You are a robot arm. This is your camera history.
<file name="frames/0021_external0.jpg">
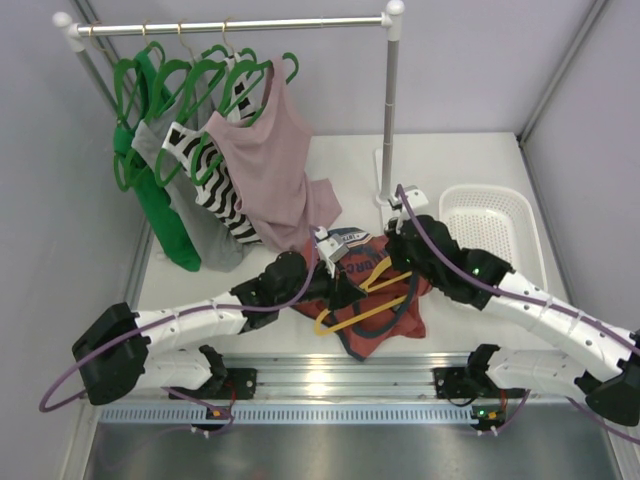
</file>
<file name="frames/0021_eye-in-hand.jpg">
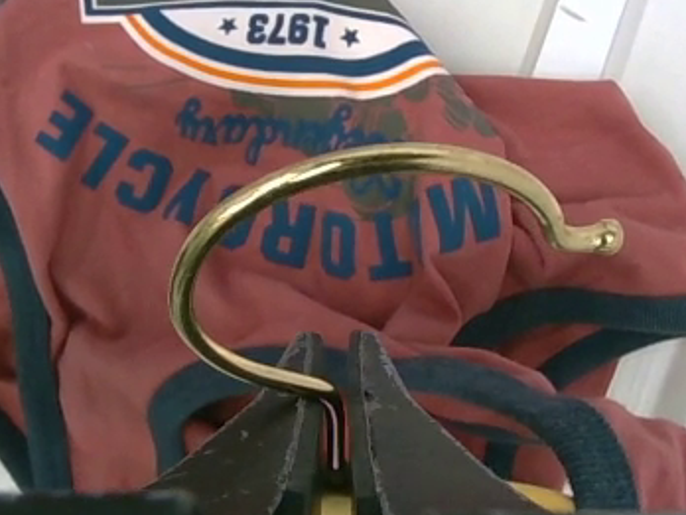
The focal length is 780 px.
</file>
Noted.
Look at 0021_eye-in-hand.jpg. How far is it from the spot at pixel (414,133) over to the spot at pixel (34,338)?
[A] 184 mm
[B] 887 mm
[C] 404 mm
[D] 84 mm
[A] 184 mm

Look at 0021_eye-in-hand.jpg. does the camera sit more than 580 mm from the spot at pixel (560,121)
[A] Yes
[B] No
[B] No

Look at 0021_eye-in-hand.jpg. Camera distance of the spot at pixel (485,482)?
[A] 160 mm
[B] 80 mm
[B] 80 mm

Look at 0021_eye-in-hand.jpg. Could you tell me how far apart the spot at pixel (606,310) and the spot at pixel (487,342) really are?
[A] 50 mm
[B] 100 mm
[A] 50 mm

